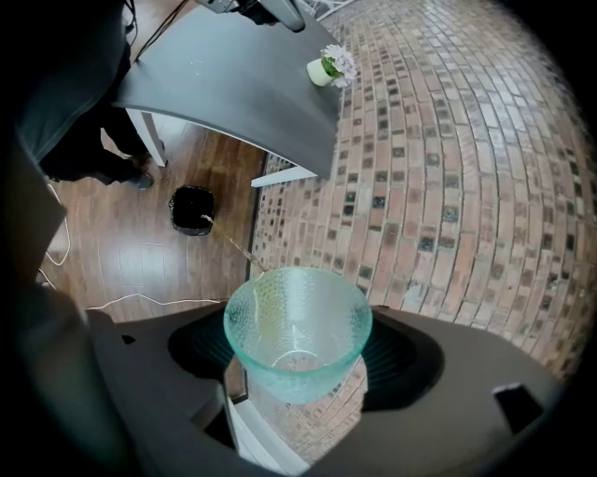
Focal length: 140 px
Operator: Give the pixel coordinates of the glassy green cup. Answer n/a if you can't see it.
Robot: <297, 317>
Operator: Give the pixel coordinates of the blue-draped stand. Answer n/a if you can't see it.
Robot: n/a
